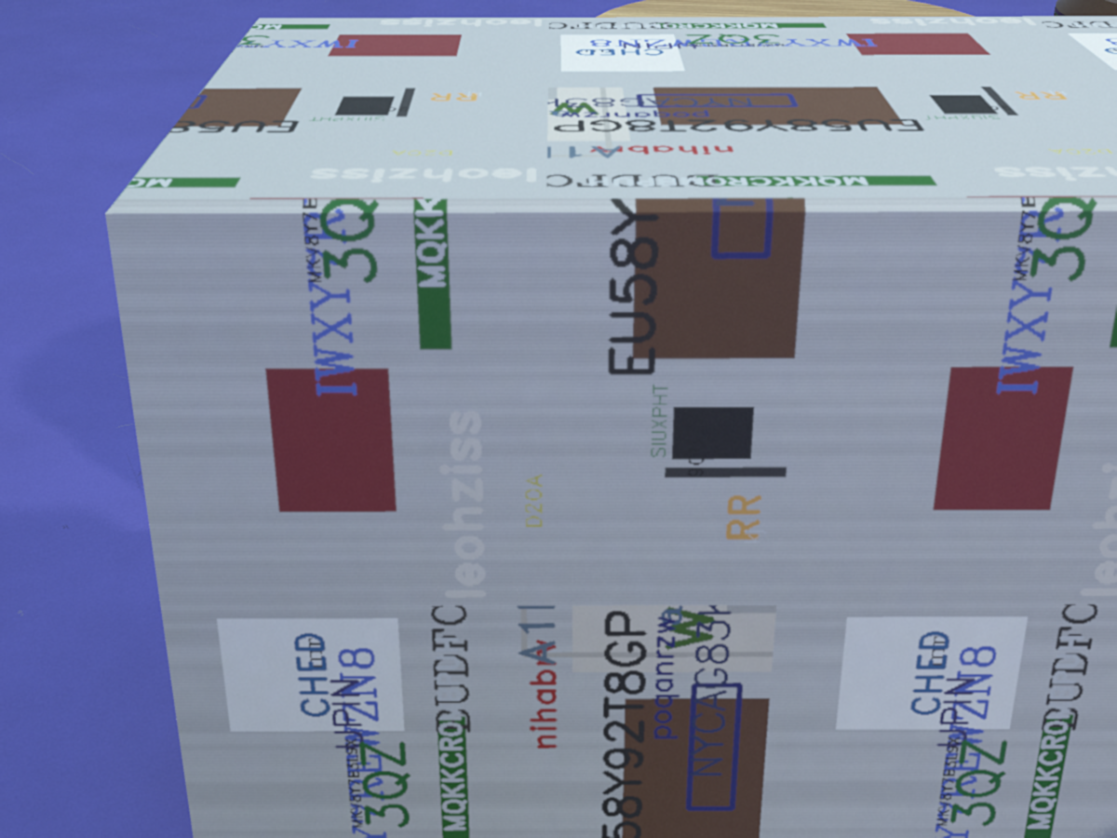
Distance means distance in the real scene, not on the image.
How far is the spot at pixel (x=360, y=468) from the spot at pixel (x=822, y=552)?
about 1.5 in

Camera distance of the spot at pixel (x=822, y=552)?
about 5.0 in

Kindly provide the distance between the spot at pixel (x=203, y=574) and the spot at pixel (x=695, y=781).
about 1.8 in

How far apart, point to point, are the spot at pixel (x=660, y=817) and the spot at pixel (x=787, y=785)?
about 0.5 in

